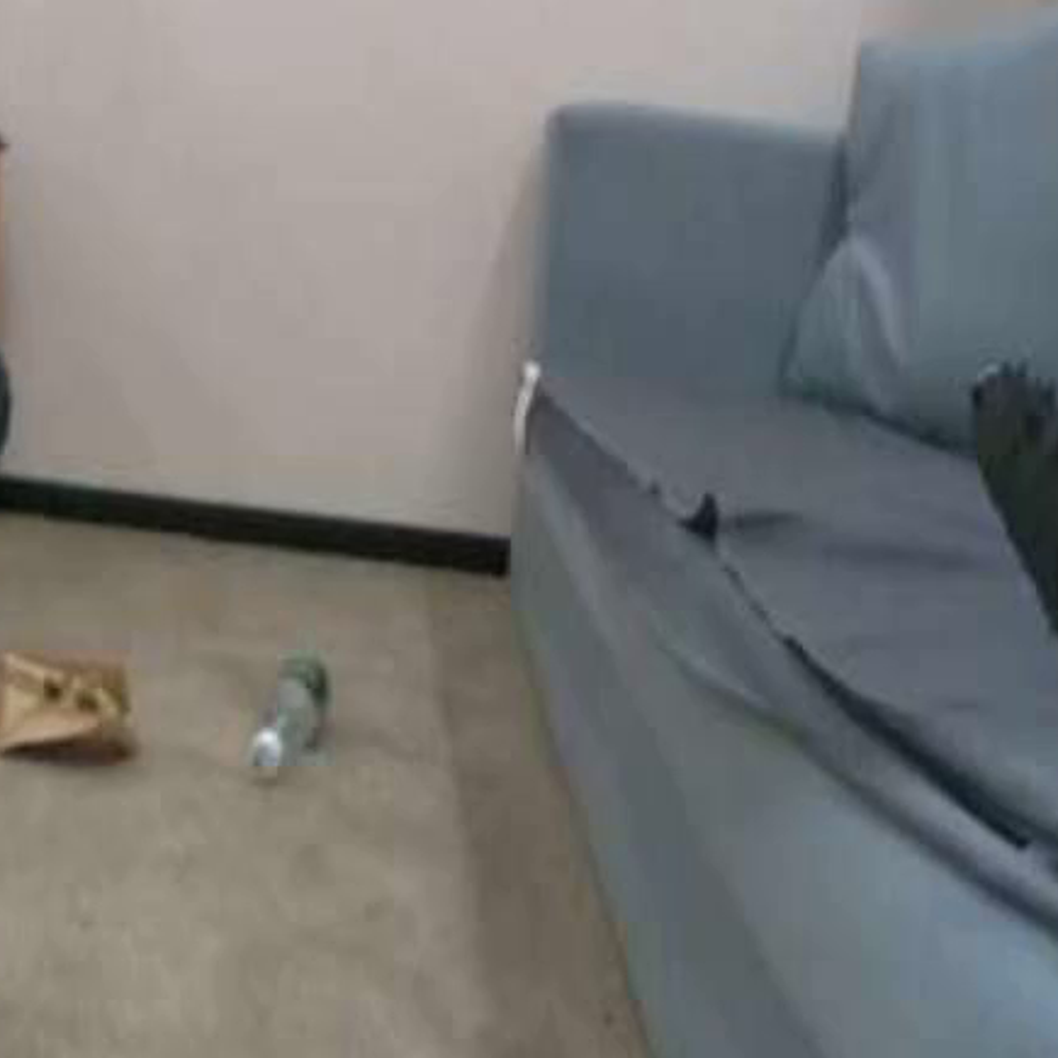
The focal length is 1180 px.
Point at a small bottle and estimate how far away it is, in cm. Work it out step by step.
Position in the image: (300, 696)
Edges: (271, 780), (318, 660)
Size in the image = sqrt((318 - 271)^2 + (780 - 660)^2) = 129 px
Real size ≈ 13.4 cm
Depth = focal length * real size / size in the image = 1180 * 13.4 / 129 = 122.6 cm
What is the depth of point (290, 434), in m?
1.882
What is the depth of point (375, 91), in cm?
183.7
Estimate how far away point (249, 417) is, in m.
1.876
